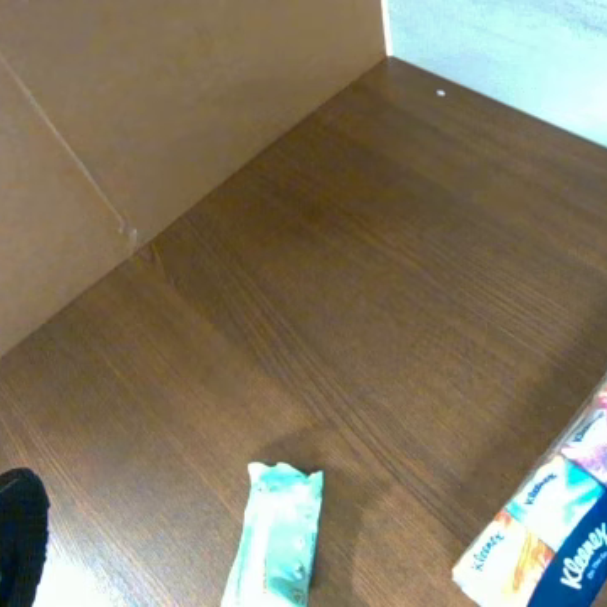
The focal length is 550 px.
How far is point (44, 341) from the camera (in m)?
0.562
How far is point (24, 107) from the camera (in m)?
0.445
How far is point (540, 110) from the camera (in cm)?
62.0
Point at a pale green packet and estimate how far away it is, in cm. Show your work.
Position in the image: (268, 582)
Opposite edges: (241, 533), (315, 545)
Span in the image = sqrt((315 - 241)^2 + (545 - 533)^2) = 75 px
Physical span ≈ 5.4 cm
Distance = focal length * physical span / span in the image = 550 * 5.4 / 75 = 39.6 cm
